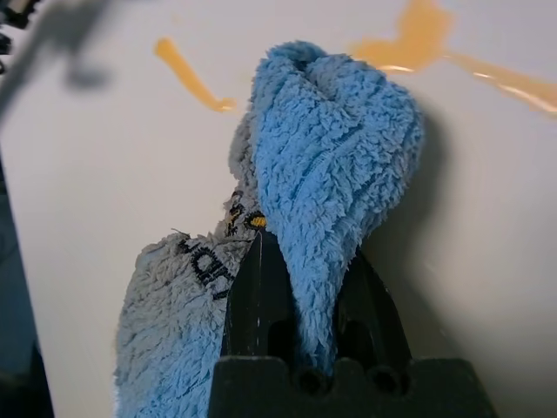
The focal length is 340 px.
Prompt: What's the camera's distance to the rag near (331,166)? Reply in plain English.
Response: Its depth is about 9.1 centimetres.

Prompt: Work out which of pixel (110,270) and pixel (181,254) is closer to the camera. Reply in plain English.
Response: Pixel (181,254) is closest.

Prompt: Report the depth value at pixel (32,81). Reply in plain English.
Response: 34.0 centimetres from the camera.

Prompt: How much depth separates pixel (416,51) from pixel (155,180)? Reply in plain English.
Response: It's 6.8 centimetres farther away.

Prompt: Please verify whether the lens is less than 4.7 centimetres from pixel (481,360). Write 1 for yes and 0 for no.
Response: 0

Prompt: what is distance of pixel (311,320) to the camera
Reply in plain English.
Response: 8.0 centimetres, roughly.

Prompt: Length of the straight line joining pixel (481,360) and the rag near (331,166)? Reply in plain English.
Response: My estimate is 6.8 centimetres.

